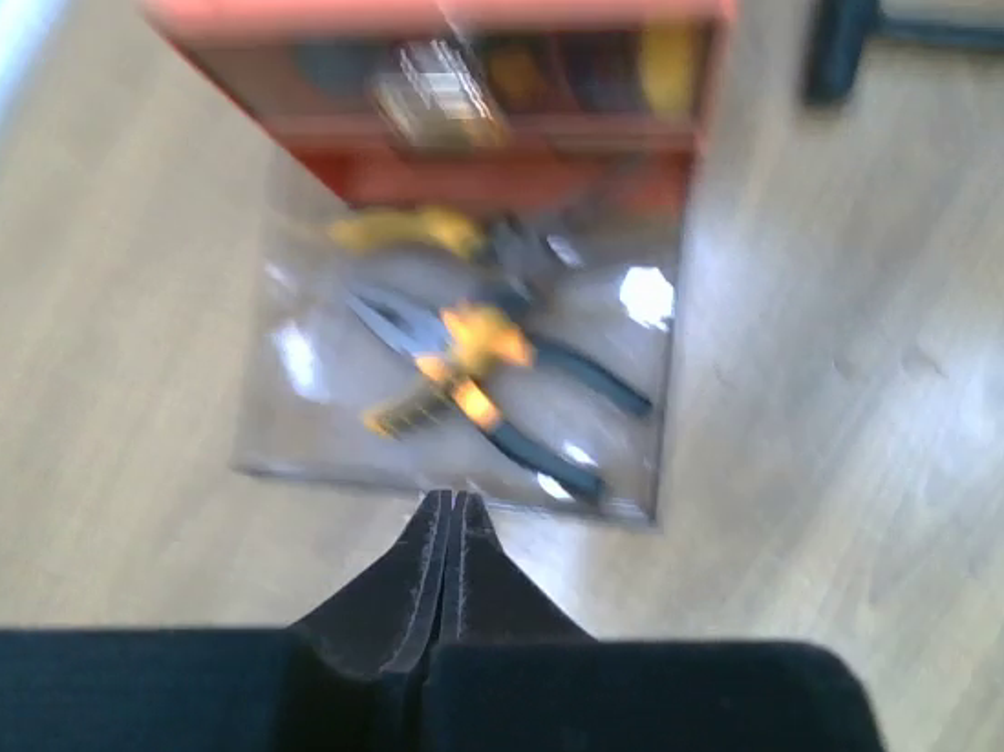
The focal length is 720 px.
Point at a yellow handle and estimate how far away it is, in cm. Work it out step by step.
Position in the image: (441, 227)
Edge pixels: (330, 227), (485, 234)
Apparent size = √((485 - 330)² + (234 - 227)²) = 155 px
Physical size ≈ 7.6 cm
Depth = focal length × physical size / apparent size = 720 × 7.6 / 155 = 35.3 cm
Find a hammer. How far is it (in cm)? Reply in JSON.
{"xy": [853, 15], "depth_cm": 28.3}
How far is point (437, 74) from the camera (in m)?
0.221
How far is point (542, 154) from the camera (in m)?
0.293
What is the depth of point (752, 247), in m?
0.303
